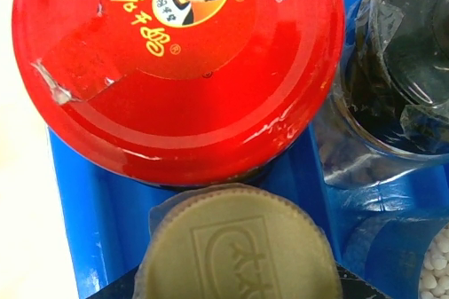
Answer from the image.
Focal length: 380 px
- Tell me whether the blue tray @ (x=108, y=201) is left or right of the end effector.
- left
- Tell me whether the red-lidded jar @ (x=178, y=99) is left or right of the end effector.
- left
